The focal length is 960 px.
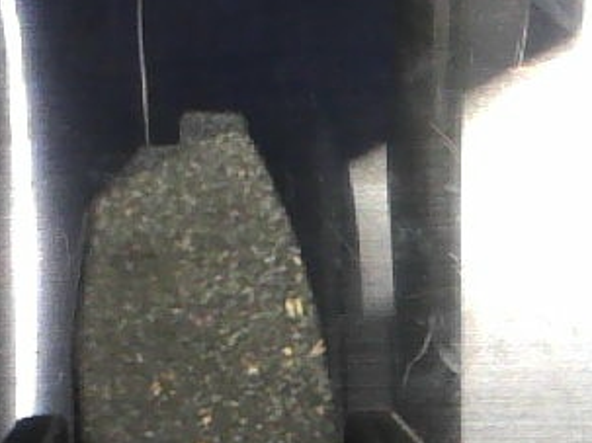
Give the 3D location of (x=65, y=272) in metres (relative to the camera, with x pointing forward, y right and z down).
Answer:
(0.277, -0.067, 0.015)

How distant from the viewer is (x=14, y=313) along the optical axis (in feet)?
0.889

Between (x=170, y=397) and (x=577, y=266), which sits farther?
(x=577, y=266)

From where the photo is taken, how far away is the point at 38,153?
29.3cm

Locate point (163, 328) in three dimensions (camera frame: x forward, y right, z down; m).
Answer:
(0.117, -0.016, 0.013)

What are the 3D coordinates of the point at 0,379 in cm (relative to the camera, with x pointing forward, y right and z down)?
(26.3, -8.2, 4.4)

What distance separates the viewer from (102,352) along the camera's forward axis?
0.377 feet

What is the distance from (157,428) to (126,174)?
37mm

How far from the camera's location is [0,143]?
29.4 cm

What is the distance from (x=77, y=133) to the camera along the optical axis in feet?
0.970

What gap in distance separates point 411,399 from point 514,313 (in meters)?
0.037

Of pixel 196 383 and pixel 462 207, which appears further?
pixel 462 207

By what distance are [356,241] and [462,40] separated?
0.248ft

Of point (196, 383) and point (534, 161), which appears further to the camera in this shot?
point (534, 161)

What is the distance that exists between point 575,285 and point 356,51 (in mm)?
97

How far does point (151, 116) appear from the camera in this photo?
29.9 centimetres

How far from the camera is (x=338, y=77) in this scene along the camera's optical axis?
0.991ft

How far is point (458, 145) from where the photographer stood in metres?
0.291

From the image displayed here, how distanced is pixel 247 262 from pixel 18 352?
0.164m

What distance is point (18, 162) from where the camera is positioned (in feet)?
0.955

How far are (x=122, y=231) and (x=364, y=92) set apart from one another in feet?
0.605
